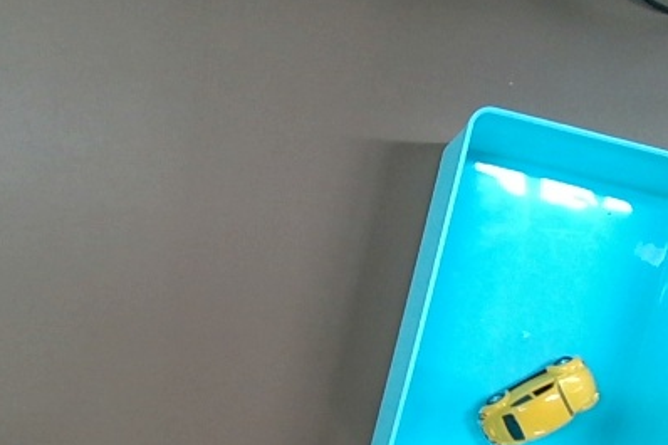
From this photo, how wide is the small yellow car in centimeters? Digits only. 4.8
